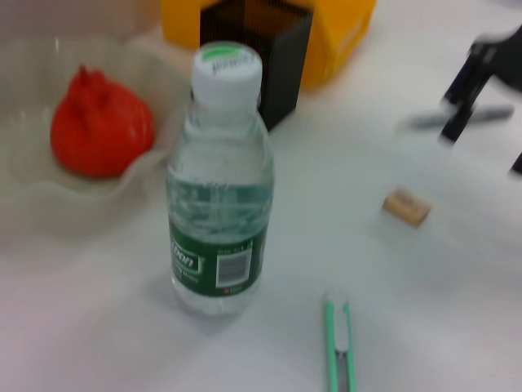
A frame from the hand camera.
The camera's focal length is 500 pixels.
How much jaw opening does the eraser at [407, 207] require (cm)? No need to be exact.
3 cm.
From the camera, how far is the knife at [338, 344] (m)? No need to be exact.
0.31 m.
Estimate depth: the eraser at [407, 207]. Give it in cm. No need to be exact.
40 cm.
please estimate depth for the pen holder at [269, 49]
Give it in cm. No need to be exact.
39 cm.
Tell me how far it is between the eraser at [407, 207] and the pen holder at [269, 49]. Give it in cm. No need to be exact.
17 cm.
